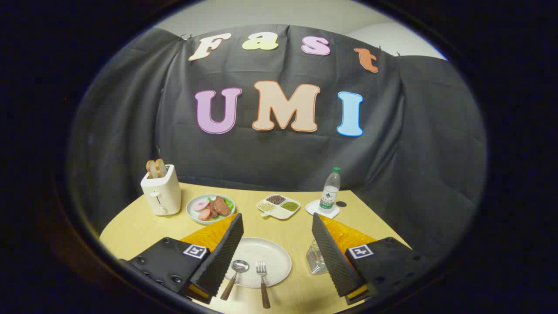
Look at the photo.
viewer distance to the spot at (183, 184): 27 inches
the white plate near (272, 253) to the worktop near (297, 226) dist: 7 inches
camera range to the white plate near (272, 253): 13 inches
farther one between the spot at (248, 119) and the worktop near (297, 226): the spot at (248, 119)
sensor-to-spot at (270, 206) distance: 23 inches
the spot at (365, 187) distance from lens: 36 inches
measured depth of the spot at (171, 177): 16 inches
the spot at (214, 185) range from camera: 32 inches
